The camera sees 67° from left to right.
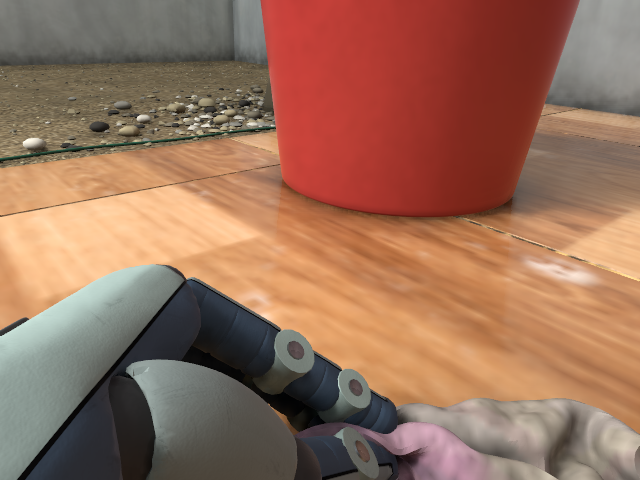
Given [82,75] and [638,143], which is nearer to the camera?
[638,143]

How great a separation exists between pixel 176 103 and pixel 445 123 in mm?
582

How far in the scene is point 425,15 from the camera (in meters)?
0.284

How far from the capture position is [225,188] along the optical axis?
40.2cm

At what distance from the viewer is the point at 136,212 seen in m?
0.346

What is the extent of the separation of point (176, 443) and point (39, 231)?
0.941 feet

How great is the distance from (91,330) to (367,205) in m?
0.285

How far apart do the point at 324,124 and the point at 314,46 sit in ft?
0.169

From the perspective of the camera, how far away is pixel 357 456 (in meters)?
0.120

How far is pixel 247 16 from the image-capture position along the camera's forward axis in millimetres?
1598

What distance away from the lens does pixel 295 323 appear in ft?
0.737

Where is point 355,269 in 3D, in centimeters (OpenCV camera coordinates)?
(2.0, 1.7, 27.6)

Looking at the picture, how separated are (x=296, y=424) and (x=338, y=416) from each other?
0.071 ft

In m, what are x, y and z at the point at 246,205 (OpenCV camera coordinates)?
(-0.056, -0.026, 0.367)

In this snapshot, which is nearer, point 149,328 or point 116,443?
point 116,443

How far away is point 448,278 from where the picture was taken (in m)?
0.270

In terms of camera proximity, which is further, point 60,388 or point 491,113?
point 491,113

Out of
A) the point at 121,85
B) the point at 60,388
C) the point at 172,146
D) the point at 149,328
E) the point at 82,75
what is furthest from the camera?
the point at 82,75

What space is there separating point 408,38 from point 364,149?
0.249 ft

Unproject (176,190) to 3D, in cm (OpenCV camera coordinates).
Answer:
(-11.6, -4.0, 39.4)

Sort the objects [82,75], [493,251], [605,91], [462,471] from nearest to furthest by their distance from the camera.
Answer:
[462,471] → [493,251] → [605,91] → [82,75]

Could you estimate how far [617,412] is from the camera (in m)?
0.178

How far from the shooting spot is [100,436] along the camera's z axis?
0.065m
